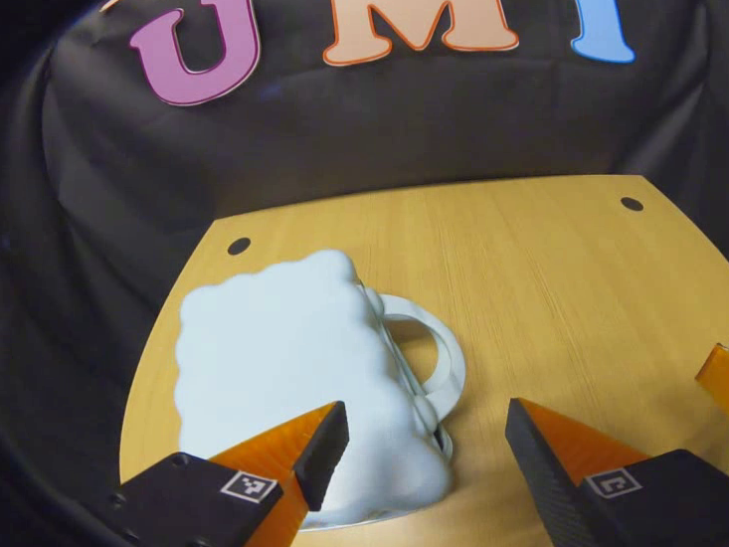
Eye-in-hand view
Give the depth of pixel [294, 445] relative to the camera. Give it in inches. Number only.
4.2
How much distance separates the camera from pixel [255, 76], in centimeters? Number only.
45.5
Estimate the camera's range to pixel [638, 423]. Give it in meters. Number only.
0.232
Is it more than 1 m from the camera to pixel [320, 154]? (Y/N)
N
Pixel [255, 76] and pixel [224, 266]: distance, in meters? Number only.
0.427
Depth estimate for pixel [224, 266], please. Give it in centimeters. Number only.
62.4
